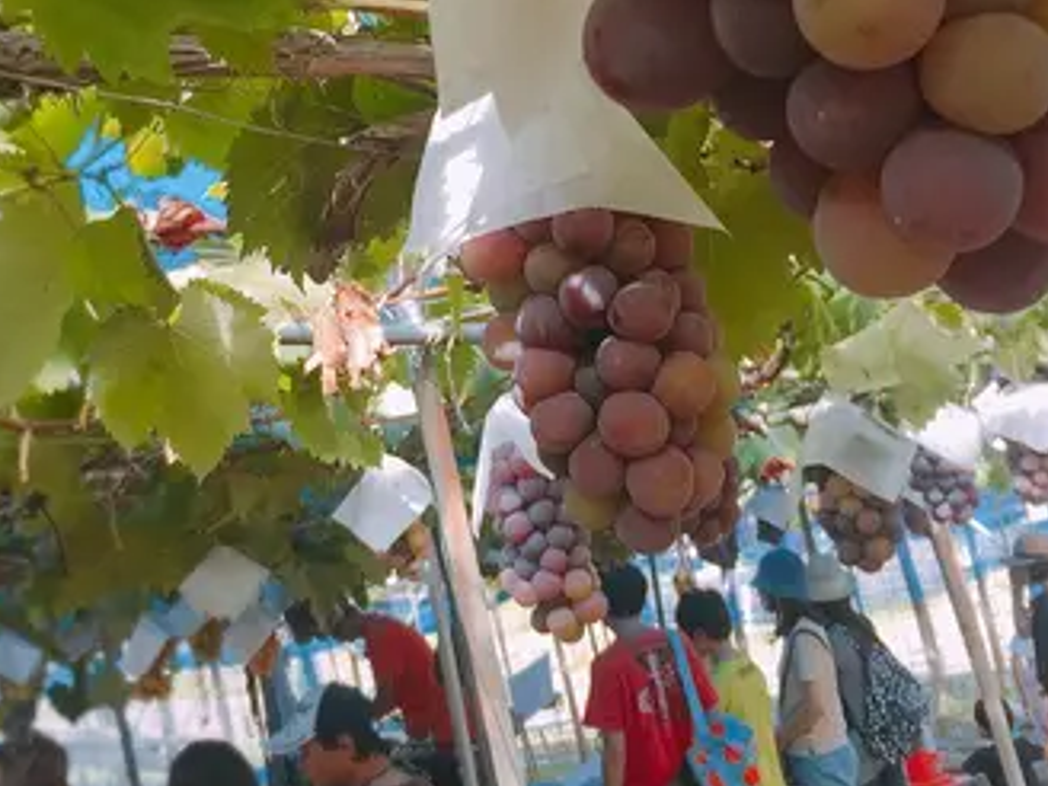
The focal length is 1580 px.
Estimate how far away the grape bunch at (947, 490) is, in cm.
585.5
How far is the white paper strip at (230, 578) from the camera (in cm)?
478.5
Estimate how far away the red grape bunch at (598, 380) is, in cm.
127.6
